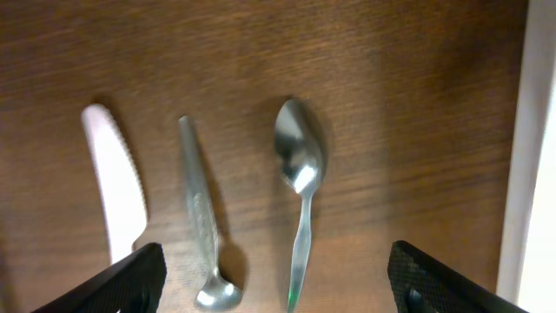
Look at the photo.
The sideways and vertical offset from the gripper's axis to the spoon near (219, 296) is 3.8 cm to the left and 8.7 cm down.
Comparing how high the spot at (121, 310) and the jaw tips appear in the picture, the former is lower.
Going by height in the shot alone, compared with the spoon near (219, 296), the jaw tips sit higher.
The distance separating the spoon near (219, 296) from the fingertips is 10.8 cm.
